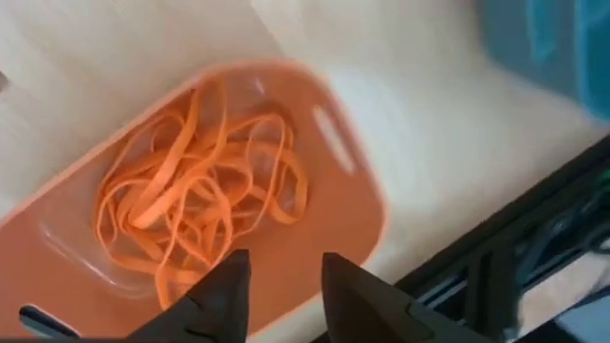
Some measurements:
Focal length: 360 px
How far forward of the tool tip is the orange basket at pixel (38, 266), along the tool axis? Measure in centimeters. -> 4.6cm.
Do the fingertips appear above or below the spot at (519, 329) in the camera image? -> Above.
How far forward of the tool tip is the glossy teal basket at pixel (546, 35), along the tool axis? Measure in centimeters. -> 5.5cm.
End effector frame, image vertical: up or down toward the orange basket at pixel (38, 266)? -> Down.
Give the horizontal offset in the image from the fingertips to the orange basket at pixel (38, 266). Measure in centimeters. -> 10.9cm left.
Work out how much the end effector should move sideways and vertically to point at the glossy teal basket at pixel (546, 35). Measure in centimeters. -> 10.1cm right / 6.8cm up.
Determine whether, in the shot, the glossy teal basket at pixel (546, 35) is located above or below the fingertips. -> Above.
